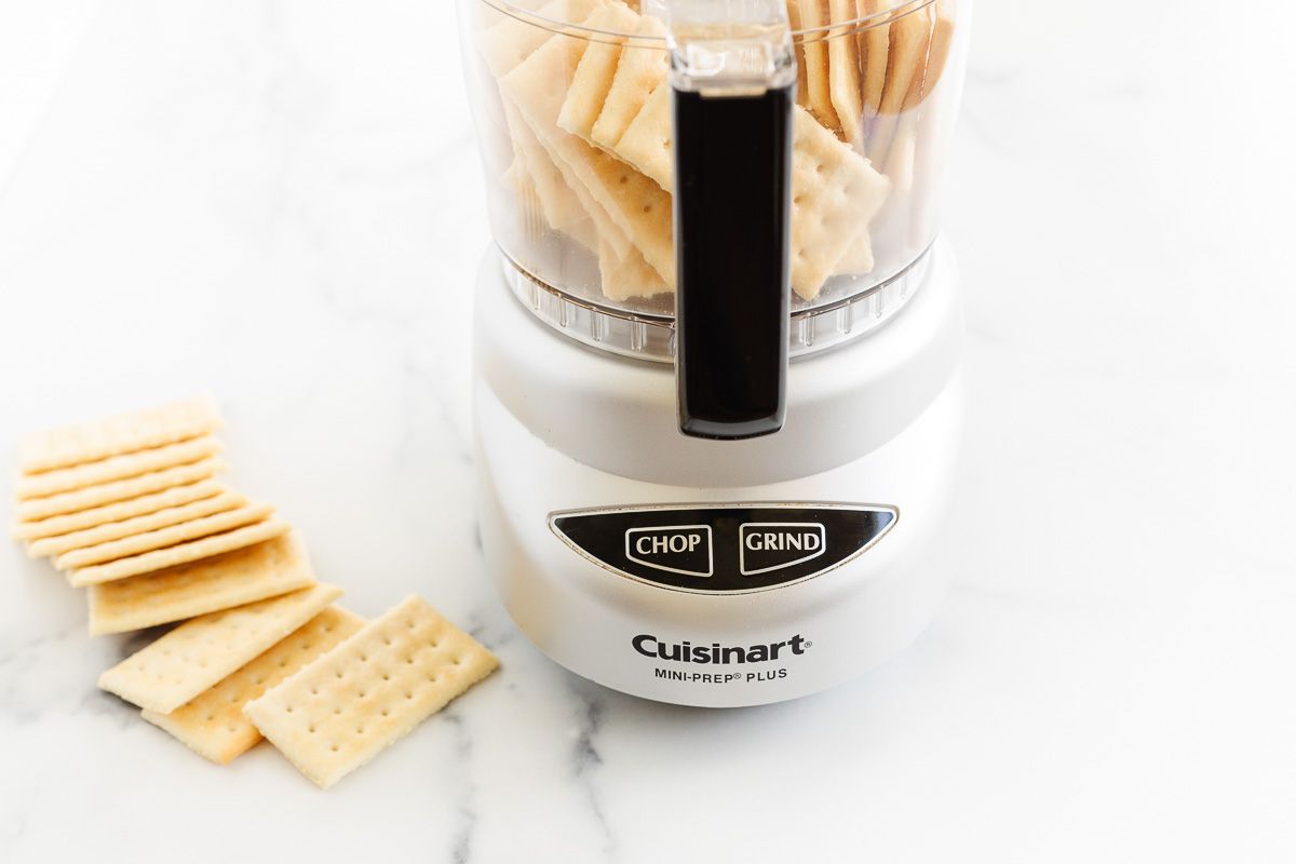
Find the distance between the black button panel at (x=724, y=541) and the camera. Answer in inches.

22.2in.

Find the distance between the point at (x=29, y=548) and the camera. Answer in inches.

25.4in.

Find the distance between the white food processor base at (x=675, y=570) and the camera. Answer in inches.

22.2in.

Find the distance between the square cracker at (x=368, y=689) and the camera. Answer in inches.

23.6in.

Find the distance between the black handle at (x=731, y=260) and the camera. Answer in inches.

19.4in.

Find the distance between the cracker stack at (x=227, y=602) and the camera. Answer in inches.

24.5in.

